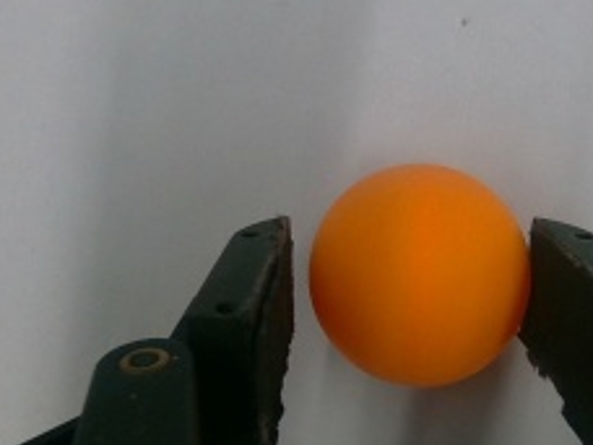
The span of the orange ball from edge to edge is 4 centimetres.
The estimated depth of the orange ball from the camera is 8 centimetres.
